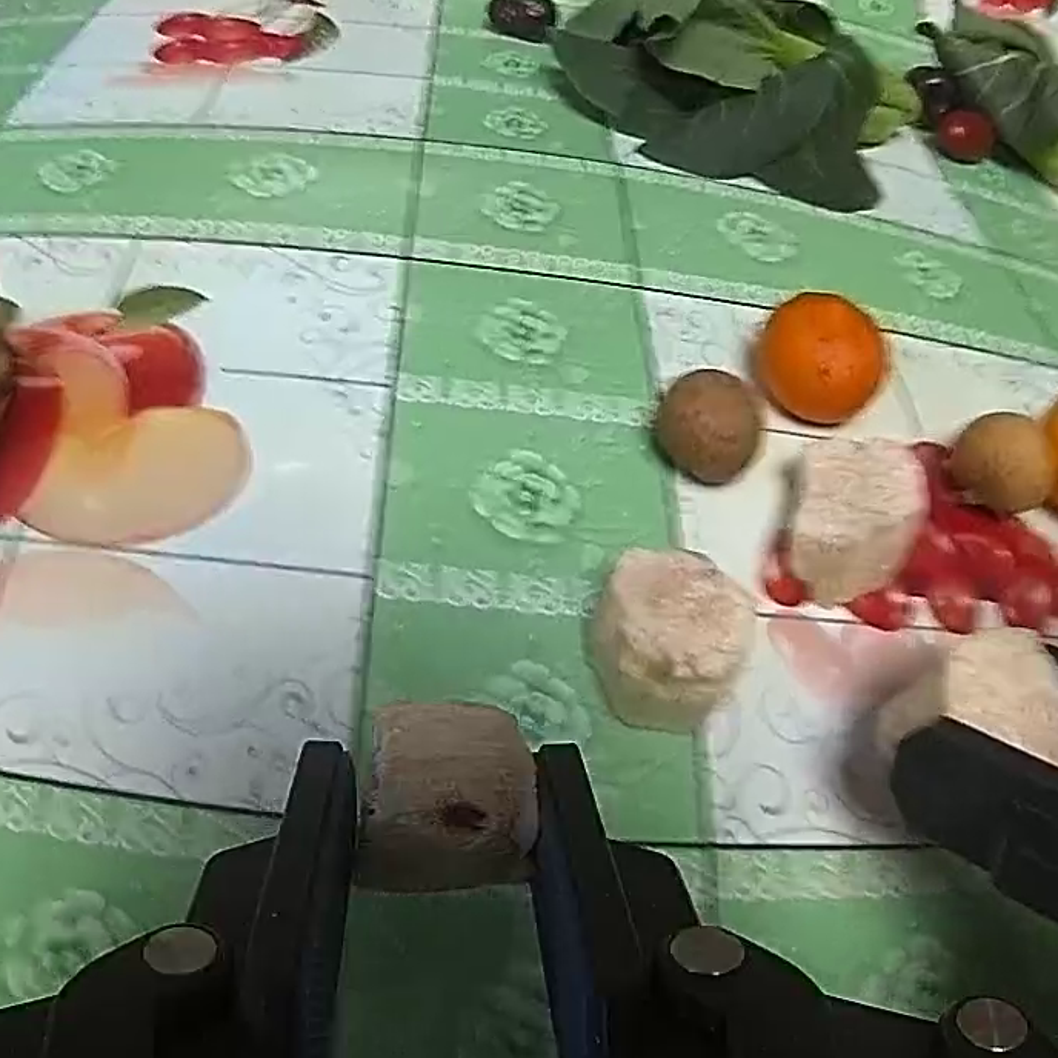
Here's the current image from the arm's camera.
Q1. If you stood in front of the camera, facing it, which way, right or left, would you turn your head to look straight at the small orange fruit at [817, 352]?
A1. Left.

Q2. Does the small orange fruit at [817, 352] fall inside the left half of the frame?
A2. No.

